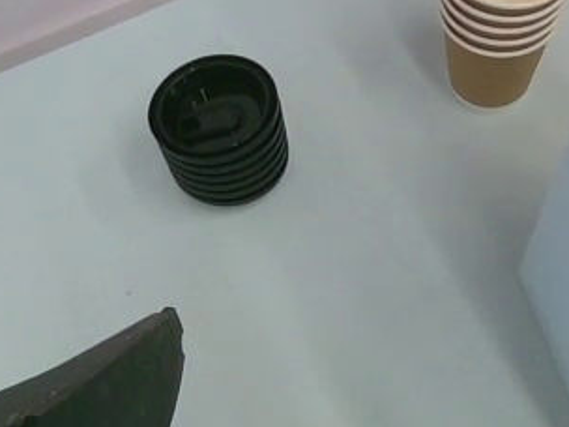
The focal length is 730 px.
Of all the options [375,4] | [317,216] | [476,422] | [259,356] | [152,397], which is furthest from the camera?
[375,4]

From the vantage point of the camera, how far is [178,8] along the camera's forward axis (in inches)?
26.19

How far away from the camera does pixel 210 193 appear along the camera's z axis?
1.770ft

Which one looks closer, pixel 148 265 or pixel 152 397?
pixel 152 397

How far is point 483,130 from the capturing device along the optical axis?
0.563 meters

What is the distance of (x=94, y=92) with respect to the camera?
634 millimetres

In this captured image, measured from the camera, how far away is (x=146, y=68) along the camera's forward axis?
2.095 ft

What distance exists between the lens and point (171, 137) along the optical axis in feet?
1.688

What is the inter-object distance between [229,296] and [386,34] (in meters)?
0.260

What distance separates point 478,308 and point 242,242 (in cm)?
17.9

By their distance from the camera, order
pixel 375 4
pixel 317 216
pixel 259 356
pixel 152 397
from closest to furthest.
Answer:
pixel 152 397 < pixel 259 356 < pixel 317 216 < pixel 375 4

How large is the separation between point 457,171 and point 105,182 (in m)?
0.271

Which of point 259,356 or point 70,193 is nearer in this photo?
point 259,356

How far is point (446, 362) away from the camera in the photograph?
0.485 metres

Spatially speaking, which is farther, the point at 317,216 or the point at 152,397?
the point at 317,216

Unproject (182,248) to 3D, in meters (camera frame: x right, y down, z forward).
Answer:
(-0.073, 0.026, 0.556)

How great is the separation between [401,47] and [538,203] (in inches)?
7.06

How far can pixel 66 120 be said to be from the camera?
625mm

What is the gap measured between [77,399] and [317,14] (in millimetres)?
573

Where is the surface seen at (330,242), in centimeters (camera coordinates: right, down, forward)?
(3.5, 2.1, 53.9)

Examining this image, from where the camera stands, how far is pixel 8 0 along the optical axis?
0.641 meters

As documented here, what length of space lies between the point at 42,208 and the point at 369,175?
250 mm

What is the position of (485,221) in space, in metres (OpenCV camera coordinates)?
(0.149, 0.006, 0.528)
